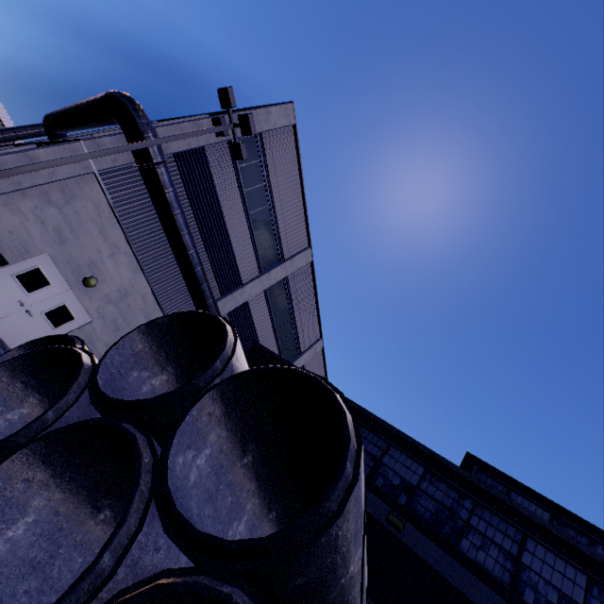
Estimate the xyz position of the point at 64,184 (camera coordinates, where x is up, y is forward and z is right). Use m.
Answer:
(3.92, 10.09, -7.93)

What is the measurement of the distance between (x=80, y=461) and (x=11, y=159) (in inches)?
390

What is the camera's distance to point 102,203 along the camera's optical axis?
11.0 m

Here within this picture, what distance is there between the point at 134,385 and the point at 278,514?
368 cm

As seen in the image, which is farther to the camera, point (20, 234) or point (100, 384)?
point (20, 234)

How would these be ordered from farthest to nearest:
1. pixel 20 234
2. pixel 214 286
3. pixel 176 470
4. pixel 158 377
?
pixel 214 286
pixel 20 234
pixel 158 377
pixel 176 470

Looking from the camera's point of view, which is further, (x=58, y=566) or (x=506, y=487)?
(x=506, y=487)

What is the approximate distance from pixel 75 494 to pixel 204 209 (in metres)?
12.2

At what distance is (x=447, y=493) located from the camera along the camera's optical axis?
885 cm

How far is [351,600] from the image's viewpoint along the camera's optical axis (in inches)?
154

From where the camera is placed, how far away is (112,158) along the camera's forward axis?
10648 millimetres

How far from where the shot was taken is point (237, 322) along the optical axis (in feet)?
57.6

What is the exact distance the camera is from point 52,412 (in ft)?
12.1

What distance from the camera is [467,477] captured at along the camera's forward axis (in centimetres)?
888

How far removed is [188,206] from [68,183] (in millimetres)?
4270

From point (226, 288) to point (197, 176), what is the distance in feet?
18.6

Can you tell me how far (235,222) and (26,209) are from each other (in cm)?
794

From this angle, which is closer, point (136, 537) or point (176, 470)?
point (136, 537)

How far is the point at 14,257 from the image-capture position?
9.75m

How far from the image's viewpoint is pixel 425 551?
25.3 ft

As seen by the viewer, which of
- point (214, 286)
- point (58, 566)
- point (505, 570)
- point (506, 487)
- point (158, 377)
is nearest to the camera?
point (58, 566)

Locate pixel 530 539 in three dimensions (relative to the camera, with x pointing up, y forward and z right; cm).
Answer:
(-610, 776, 588)

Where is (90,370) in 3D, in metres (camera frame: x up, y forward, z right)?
(-0.98, 4.33, -3.04)
